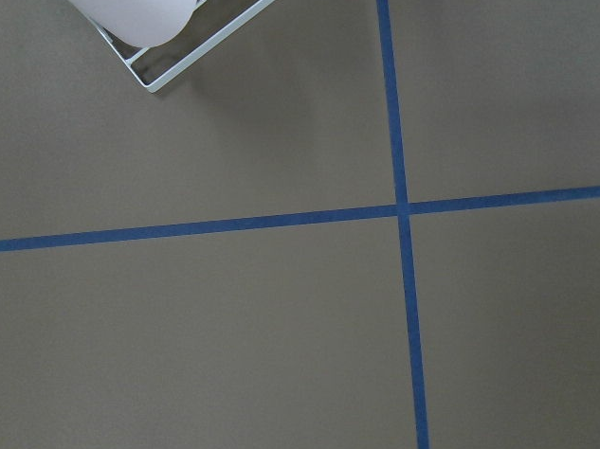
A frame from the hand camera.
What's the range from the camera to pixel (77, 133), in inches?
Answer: Around 15.0 inches.
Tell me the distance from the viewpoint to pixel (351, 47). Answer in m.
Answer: The depth is 0.382 metres.
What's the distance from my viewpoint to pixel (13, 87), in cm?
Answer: Pixel (13, 87) sits about 38.4 centimetres away.
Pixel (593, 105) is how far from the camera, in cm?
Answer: Around 37.8 centimetres.
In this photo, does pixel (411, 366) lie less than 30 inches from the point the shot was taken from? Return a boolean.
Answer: true
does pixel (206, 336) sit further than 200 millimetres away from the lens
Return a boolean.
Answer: true
